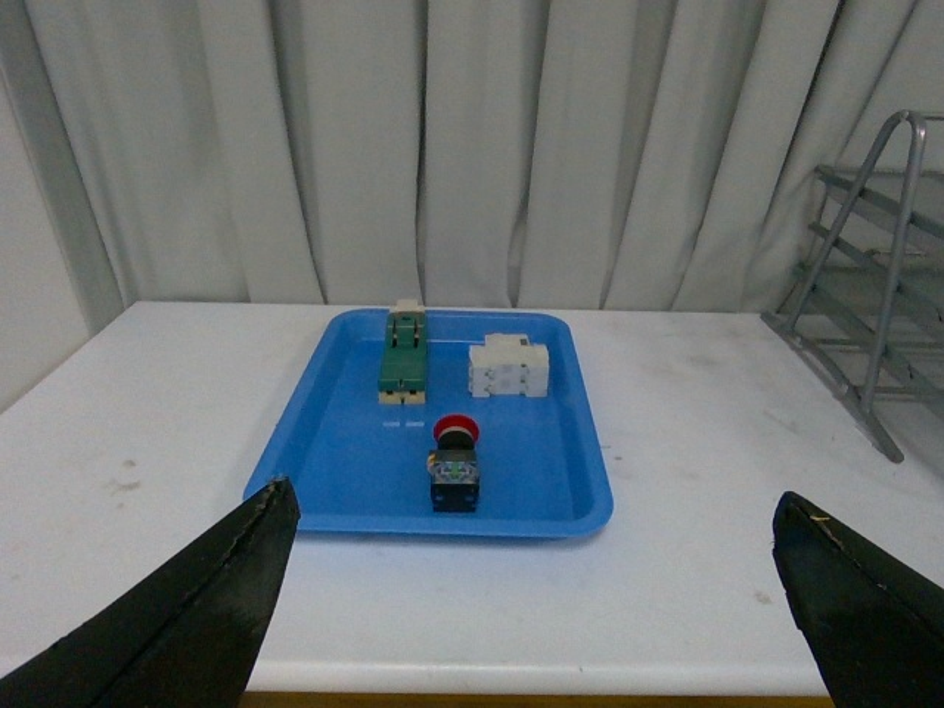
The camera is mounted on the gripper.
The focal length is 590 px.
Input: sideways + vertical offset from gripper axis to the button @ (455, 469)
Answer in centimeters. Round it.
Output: 2 cm left, then 23 cm down
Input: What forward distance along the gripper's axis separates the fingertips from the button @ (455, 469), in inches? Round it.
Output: 11 in
